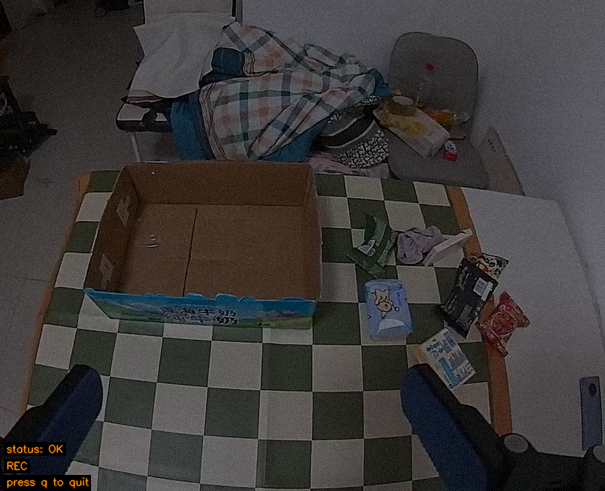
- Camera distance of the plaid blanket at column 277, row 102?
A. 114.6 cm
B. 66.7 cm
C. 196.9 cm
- A. 114.6 cm
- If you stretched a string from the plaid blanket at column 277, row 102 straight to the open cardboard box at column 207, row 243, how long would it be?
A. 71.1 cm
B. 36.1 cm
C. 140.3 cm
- A. 71.1 cm
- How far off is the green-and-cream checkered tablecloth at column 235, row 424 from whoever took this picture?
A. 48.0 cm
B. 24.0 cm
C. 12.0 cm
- A. 48.0 cm
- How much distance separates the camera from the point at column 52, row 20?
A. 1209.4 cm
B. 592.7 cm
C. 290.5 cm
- C. 290.5 cm
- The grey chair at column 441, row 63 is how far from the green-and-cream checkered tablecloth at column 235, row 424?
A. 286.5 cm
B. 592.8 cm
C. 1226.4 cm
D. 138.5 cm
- D. 138.5 cm
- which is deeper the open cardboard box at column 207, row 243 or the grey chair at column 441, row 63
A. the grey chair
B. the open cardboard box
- A. the grey chair
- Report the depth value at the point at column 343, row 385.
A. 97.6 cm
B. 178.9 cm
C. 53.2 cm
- C. 53.2 cm
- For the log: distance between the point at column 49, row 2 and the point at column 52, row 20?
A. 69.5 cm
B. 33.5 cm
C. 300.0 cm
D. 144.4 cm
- A. 69.5 cm
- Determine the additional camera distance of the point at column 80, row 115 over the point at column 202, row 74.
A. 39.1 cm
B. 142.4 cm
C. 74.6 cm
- C. 74.6 cm
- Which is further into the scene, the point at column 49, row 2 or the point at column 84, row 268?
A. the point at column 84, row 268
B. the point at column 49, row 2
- B. the point at column 49, row 2
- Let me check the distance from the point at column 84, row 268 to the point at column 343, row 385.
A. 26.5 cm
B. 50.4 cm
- B. 50.4 cm
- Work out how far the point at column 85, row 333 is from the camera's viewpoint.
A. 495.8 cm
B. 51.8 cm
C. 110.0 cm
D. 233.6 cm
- B. 51.8 cm
